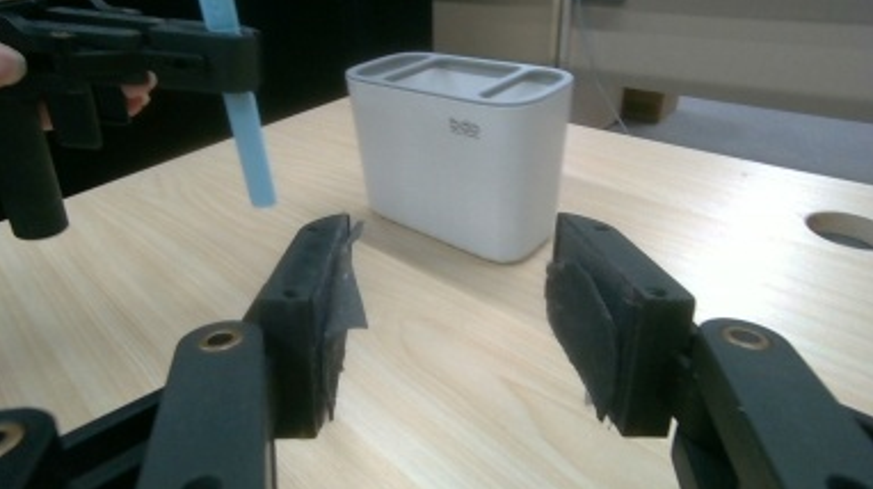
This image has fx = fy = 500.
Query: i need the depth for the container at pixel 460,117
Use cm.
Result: 28.6 cm
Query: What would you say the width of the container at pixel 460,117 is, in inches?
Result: 5.4 in
